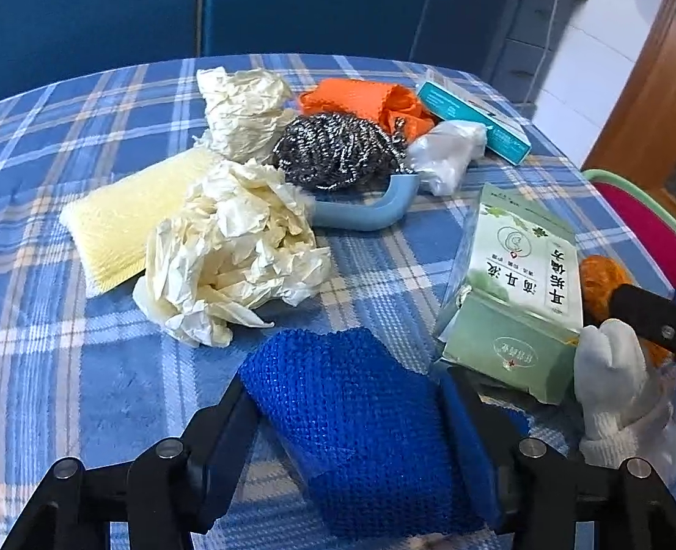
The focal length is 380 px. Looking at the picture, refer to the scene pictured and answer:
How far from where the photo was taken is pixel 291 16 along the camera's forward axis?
0.516m

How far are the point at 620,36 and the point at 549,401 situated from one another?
1.396 meters

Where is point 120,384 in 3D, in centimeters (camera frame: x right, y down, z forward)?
(-7.9, 3.9, 11.7)

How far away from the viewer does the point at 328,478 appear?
0.085 m

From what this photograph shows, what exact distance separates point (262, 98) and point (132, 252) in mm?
91

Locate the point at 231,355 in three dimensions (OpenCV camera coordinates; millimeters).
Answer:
(-39, 29, 132)

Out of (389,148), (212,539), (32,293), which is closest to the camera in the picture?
(212,539)

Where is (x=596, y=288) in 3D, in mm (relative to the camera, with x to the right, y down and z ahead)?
(119, 6, 146)

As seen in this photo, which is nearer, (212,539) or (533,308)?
(212,539)

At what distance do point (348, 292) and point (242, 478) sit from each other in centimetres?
8.5

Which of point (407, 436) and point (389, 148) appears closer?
point (407, 436)

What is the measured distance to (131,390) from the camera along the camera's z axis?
11.6cm

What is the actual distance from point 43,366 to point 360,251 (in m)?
0.148

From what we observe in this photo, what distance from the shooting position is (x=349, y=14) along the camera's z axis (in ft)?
1.866

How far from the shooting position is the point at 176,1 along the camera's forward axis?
1.291ft

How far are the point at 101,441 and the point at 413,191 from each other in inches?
6.58

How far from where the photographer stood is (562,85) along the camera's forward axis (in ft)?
3.574

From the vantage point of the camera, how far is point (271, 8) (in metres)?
0.486

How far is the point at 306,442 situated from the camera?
0.293 ft

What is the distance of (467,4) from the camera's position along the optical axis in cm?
68.0

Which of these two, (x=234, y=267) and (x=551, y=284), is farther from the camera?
(x=551, y=284)

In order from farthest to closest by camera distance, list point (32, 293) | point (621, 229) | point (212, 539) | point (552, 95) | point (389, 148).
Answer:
point (552, 95)
point (621, 229)
point (389, 148)
point (32, 293)
point (212, 539)

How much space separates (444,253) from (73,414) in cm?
17.7
